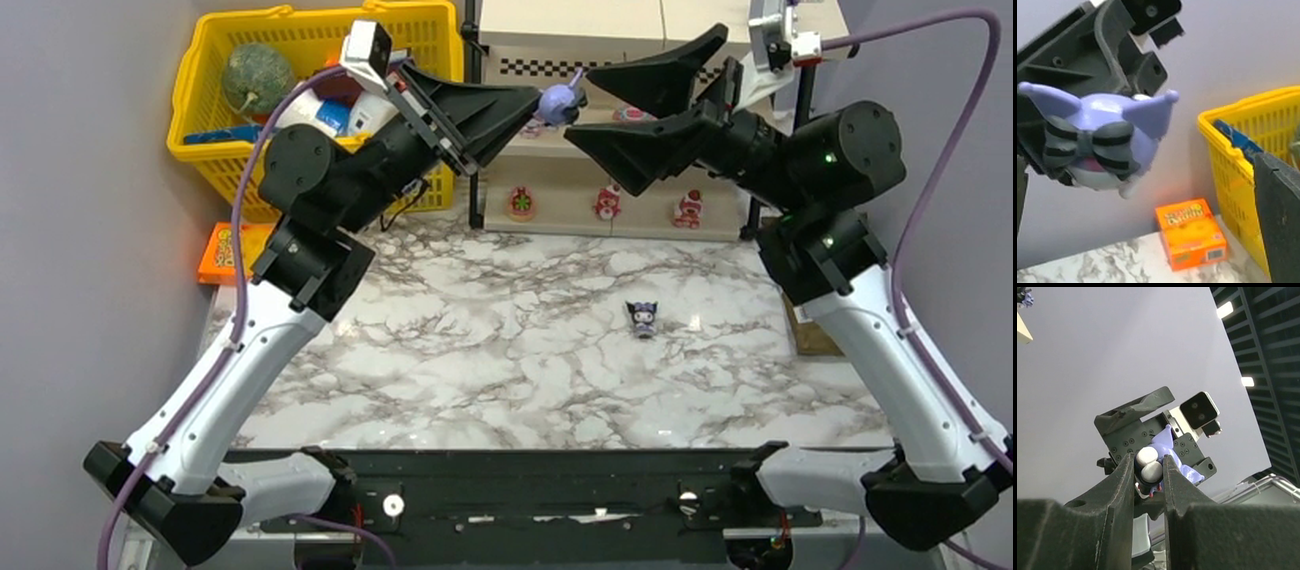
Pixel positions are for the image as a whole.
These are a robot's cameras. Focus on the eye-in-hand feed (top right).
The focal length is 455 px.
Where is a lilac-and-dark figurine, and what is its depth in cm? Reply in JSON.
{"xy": [1095, 132], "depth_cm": 15.2}
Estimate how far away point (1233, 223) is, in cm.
86.1
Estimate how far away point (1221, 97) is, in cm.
87.6
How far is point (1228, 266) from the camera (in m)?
0.82
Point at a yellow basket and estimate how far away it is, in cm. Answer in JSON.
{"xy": [1235, 190], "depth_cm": 77.9}
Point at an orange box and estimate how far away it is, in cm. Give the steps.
Position in the image: (1188, 232)
Edges: (1163, 241), (1220, 226)
Apparent size = √((1220 − 1163)² + (241 − 226)²) = 59 px
Actual size ≈ 11.1 cm
Depth = focal length × actual size / apparent size = 455 × 11.1 / 59 = 85.6 cm
